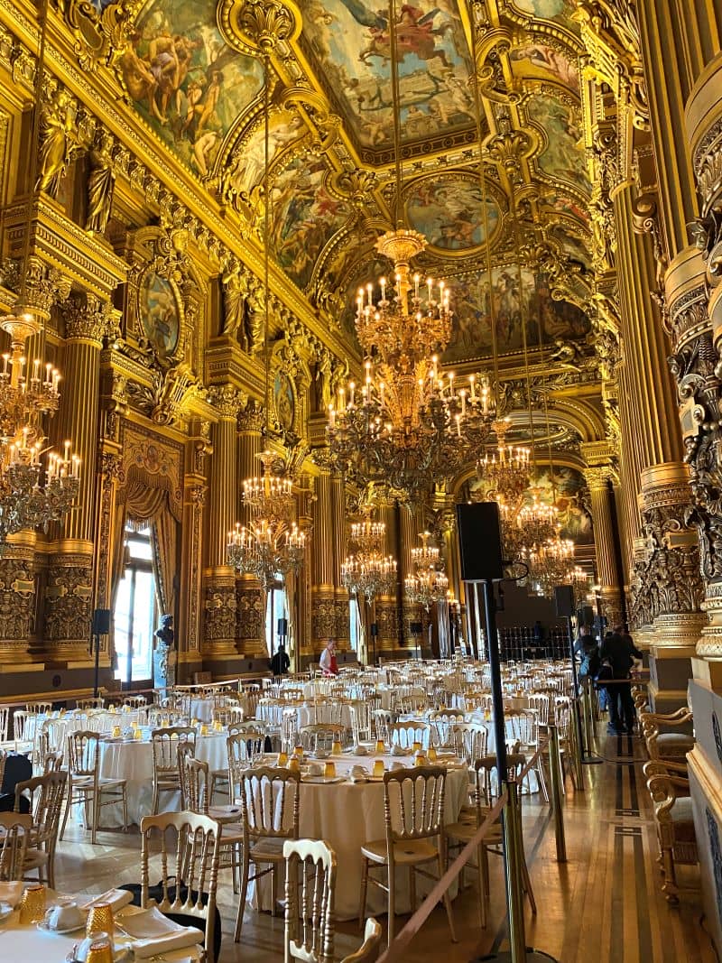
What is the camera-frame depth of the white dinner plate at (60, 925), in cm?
233.2
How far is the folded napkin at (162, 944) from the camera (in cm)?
224.4
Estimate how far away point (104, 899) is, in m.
2.574
